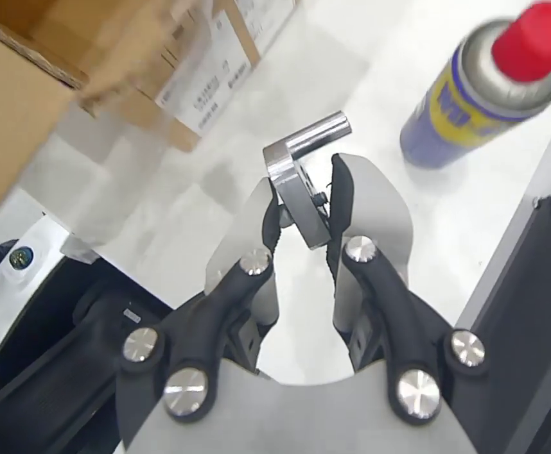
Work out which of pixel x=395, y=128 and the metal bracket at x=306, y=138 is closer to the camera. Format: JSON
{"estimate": "metal bracket at x=306, y=138"}

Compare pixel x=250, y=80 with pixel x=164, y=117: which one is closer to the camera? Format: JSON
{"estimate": "pixel x=164, y=117"}

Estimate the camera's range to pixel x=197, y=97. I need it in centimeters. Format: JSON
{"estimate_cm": 29.6}

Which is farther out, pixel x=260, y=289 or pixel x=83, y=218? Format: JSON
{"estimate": "pixel x=83, y=218"}

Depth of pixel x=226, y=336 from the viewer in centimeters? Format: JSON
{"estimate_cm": 7.6}

